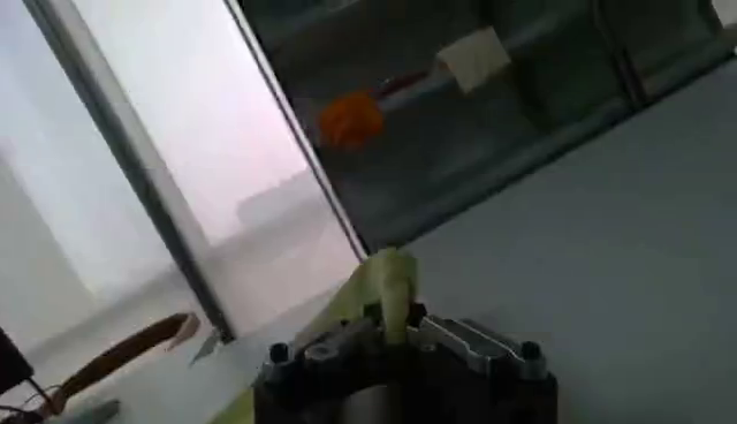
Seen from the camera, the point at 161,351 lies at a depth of 160 centimetres.
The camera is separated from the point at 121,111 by 159 centimetres.
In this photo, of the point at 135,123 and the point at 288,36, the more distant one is the point at 135,123.
